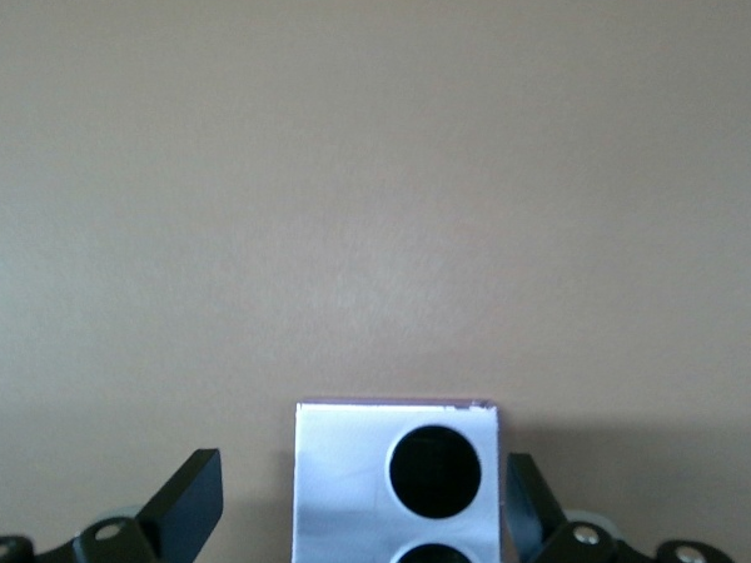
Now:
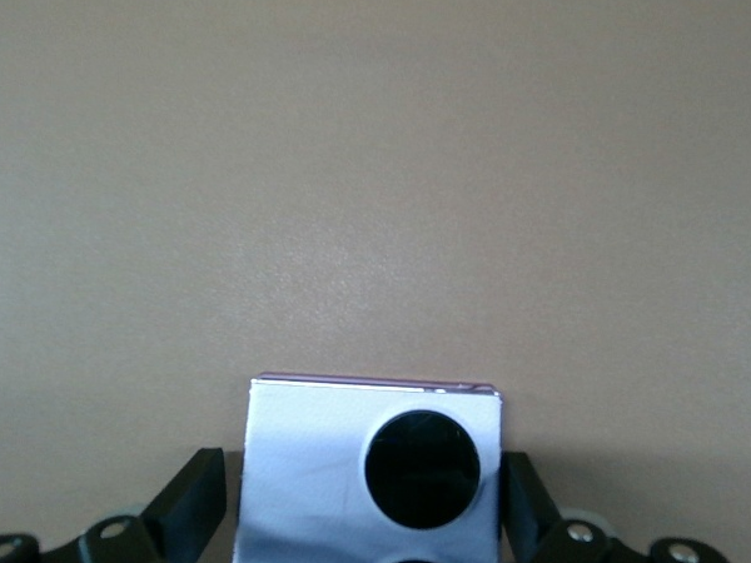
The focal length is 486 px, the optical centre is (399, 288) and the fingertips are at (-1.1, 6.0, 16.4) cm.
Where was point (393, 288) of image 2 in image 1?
[395, 322]
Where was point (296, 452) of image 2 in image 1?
[335, 461]
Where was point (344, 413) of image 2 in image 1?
[371, 429]
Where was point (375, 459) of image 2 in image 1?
[396, 464]
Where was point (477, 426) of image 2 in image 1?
[477, 435]
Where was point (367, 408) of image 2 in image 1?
[388, 425]
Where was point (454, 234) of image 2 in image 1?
[442, 272]
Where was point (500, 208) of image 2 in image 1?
[477, 246]
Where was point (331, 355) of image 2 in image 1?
[350, 380]
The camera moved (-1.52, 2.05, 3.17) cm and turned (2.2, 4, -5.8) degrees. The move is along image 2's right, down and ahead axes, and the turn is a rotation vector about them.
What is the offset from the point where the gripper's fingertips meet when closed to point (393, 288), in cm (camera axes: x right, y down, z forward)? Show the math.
Match in image 1: (395, 322)
Lens distortion: small
Without the rotation = (395, 322) rotated by (-2.2, -4, 5.8) degrees = (357, 339)
Disparity in y = 339 − 288 = 51 px
Pixels from centre = 339 − 288 = 51 px
Depth = (focal length × move down − pixels from centre × move ahead) / disparity = (486 × 2.05 − 51 × 3.17) / 51 = (996.3 − 161.67) / 51 = 834.63 / 51 = 16.4 cm
Right of the camera = (x − centre x) × depth / focal length = (393 − 399) × 16.4 / 486 = -0.2 cm
Down from the camera = (y − centre y) × depth / focal length = (288 − 288) × 16.4 / 486 = 0.0 cm
Offset = (right, down, depth) − fingertips = (-0.2, 0.0, 16.4) − (-1.1, 6.0, 16.4) = (0.9, -6.0, 0.0) cm
If I closed now, would that point be between the fingertips? no
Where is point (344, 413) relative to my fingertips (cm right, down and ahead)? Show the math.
Match in image 1: (371, 429)
Lens distortion: small
Without the rotation = (371, 429) rotated by (-2.2, -4, 5.8) degrees = (321, 445)
Disparity in y = 445 − 413 = 32 px
Pixels from centre = 445 − 288 = 157 px
Depth = (focal length × move down − pixels from centre × move ahead) / disparity = (486 × 2.05 − 157 × 3.17) / 32 = (996.3 − 497.69) / 32 = 498.61 / 32 = 15.6 cm
Right of the camera = (x − centre x) × depth / focal length = (344 − 399) × 15.6 / 486 = -1.8 cm
Down from the camera = (y − centre y) × depth / focal length = (413 − 288) × 15.6 / 486 = 4.0 cm
Offset = (right, down, depth) − fingertips = (-1.8, 4.0, 15.6) − (-1.1, 6.0, 16.4) = (-0.7, -2.0, -0.8) cm
If I closed now, would that point be between the fingertips? no
